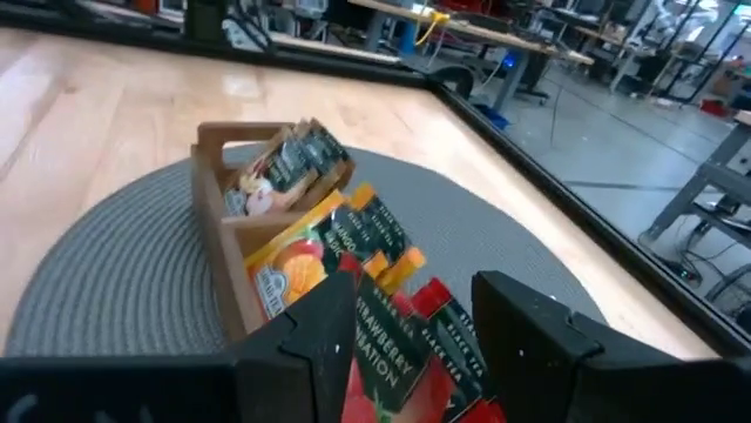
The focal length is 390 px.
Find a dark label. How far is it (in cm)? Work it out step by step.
Position in the image: (392, 357)
Opposite edges: (358, 365), (407, 320)
Size in pixels = √((407 - 358)² + (365 - 320)²) = 67 px
Actual size ≈ 2.4 cm
Distance from the camera = focal length · actual size / size in pixels = 390 · 2.4 / 67 = 14.0 cm
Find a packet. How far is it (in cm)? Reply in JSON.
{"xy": [405, 257], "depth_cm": 18.6}
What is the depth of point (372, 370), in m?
0.136
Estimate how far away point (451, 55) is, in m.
3.818
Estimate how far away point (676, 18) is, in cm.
393.9
